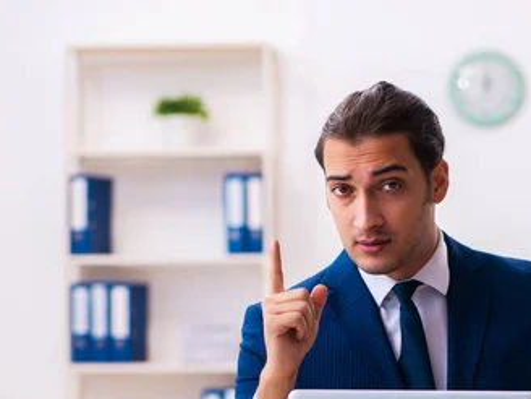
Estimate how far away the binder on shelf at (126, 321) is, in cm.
520.7
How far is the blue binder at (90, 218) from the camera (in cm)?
522.7
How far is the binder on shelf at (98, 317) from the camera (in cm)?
520.3
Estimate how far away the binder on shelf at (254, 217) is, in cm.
514.5
